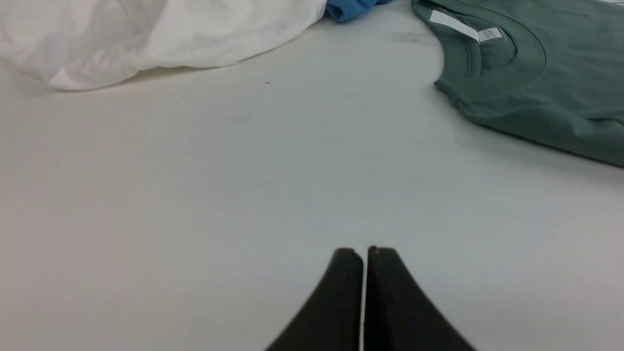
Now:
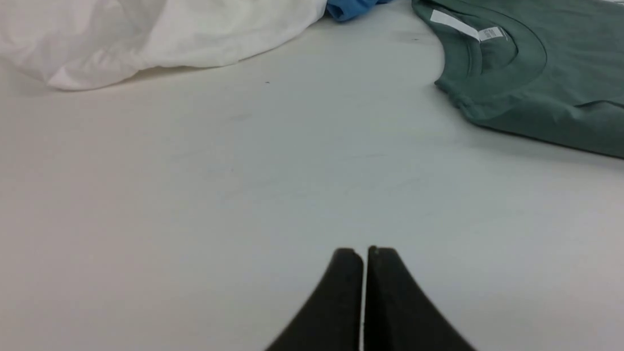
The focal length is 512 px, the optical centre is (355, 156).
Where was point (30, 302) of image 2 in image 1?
[32, 302]
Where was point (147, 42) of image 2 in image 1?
[147, 42]
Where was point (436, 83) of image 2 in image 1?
[435, 83]
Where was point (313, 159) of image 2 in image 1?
[313, 160]
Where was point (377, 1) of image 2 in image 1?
[376, 1]
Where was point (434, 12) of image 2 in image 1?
[433, 13]
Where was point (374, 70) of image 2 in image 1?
[374, 70]
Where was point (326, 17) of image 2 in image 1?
[326, 17]
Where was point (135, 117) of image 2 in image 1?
[136, 118]
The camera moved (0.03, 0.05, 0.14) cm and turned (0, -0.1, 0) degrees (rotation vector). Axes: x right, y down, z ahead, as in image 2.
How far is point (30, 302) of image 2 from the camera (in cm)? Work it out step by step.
In image 1: (32, 302)
Lens distortion: small
Without the rotation = (32, 302) rotated by (0, 0.1, 0) degrees = (33, 302)
Parallax in x = 33 - 30 = 3 px, too small to triangulate
Depth by eye ≈ 25.3 cm
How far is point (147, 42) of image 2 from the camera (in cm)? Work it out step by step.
In image 1: (147, 42)
Lens distortion: small
Without the rotation = (147, 42) rotated by (0, 0.1, 0) degrees = (148, 42)
Parallax in x = 148 - 147 = 1 px, too small to triangulate
Depth by eye ≈ 36.7 cm
